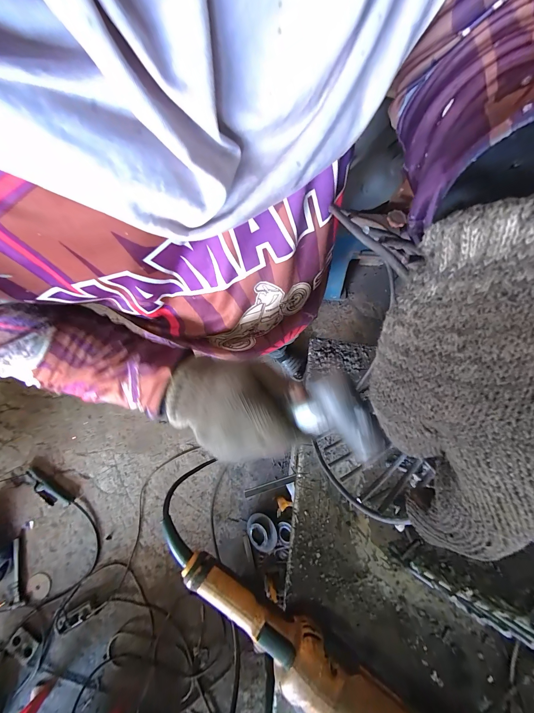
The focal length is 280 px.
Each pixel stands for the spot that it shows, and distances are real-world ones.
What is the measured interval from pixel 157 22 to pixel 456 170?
0.139 m

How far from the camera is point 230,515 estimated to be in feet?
3.709

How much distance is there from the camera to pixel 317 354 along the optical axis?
376 millimetres

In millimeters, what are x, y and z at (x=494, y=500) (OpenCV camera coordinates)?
(79, 50, 95)

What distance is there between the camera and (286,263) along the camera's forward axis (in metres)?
0.251

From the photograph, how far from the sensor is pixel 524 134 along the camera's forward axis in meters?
0.093

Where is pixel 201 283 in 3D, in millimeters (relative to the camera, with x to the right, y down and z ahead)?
(-61, -68, 258)

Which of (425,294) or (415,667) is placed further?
(415,667)

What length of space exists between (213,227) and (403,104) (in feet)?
0.583

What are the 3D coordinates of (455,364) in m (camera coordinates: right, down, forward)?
(0.064, 0.003, 0.094)

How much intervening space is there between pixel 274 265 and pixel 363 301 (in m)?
1.250

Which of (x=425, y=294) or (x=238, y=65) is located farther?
(x=238, y=65)

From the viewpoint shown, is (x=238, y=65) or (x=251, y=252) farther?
(x=251, y=252)

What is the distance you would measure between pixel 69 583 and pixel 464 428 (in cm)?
150.3

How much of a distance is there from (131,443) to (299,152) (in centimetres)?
128.6

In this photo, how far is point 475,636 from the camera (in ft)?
1.058

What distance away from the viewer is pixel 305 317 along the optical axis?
35.4 cm

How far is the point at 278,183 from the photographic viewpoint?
162 millimetres

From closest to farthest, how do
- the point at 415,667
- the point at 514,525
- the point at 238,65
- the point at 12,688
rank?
the point at 514,525, the point at 238,65, the point at 415,667, the point at 12,688

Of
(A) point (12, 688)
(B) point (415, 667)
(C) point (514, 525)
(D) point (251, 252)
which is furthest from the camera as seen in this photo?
(A) point (12, 688)

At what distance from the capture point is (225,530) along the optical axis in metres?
1.112

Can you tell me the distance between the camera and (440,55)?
170mm

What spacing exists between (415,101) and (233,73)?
13.9 cm
